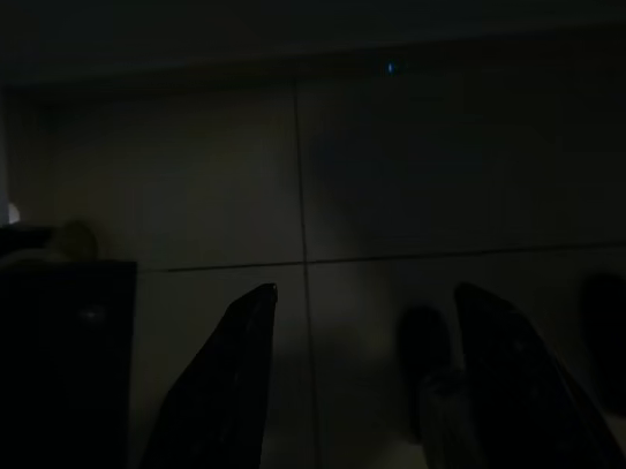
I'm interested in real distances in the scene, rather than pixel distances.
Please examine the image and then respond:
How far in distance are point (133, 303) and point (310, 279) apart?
0.26 m

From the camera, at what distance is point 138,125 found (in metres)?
0.78

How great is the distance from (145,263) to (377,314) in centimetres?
35.7

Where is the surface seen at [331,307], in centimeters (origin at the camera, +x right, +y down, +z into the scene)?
(2.6, 10.1, 63.5)

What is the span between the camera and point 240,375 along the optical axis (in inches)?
3.04

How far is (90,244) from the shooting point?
728 millimetres

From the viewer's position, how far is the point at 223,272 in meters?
0.67

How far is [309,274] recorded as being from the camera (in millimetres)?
646

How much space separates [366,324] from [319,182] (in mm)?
205

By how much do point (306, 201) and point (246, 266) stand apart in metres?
0.13

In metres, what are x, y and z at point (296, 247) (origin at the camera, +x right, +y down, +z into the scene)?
(-0.022, 0.018, 0.652)

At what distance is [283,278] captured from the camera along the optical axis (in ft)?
2.14

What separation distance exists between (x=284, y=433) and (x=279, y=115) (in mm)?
455

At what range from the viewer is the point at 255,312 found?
9.3 cm

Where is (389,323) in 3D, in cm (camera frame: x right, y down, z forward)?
(10.3, 12.0, 61.7)

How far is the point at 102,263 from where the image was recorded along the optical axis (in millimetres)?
632

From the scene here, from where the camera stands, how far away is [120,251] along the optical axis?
0.72 metres

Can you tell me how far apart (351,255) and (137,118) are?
43.4 centimetres
